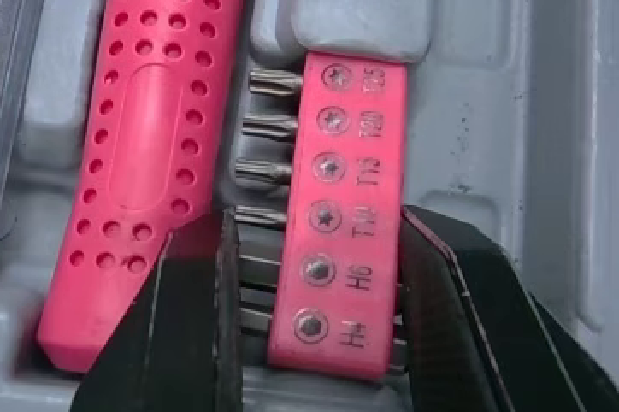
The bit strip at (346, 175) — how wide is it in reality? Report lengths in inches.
0.6 inches.
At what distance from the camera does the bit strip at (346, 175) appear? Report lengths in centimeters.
10.0 centimeters.
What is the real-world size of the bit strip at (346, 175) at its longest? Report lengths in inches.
1.9 inches.
